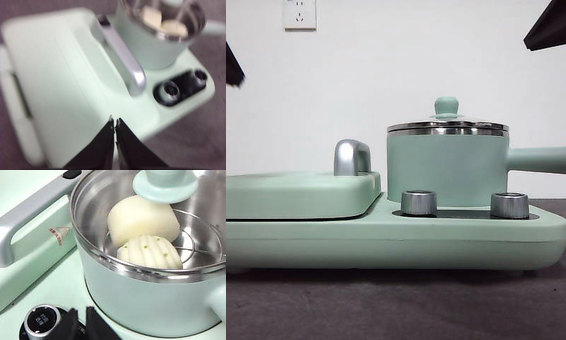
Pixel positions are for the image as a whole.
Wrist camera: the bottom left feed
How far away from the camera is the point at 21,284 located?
30.6cm

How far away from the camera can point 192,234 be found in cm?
32.4

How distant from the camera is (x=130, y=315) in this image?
0.871ft

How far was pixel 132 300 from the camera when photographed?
24.7 centimetres

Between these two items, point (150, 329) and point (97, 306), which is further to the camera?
point (97, 306)

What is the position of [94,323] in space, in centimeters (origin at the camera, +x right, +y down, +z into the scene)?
(-0.6, 2.3, 10.6)

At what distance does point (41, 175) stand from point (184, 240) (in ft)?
0.666

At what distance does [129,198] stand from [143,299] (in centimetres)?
10.2

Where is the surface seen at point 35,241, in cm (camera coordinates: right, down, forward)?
(-8.0, -1.4, 31.4)

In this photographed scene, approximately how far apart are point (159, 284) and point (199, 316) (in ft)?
0.182

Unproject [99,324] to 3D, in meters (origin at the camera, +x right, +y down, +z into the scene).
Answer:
(-0.005, 0.023, 0.105)

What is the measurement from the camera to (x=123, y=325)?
0.288 m

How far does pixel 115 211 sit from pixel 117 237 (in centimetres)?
2.6

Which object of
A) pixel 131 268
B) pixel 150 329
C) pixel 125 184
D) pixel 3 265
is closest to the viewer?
pixel 131 268

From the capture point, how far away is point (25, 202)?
0.301m

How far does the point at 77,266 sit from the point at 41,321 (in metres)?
0.084

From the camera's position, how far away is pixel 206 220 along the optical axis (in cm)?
32.0

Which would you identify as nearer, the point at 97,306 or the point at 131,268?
the point at 131,268

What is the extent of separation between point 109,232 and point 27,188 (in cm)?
14.4

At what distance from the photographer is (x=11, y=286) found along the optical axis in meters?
0.297

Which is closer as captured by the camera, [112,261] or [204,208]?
[112,261]

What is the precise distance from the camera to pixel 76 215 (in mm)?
269

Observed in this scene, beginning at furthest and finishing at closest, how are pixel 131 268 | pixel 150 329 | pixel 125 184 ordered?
pixel 125 184, pixel 150 329, pixel 131 268
